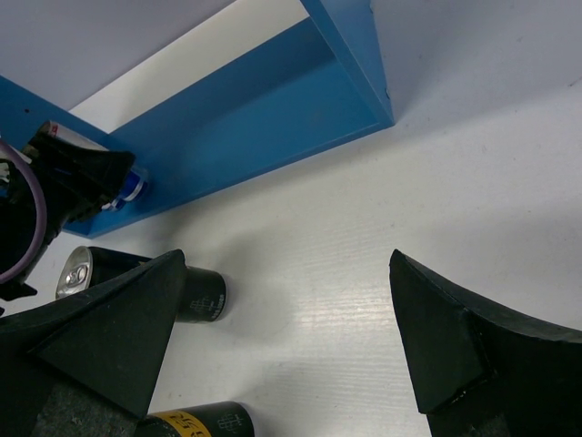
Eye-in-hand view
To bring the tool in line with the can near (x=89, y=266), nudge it left.
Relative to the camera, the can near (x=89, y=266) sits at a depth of 0.272 m.
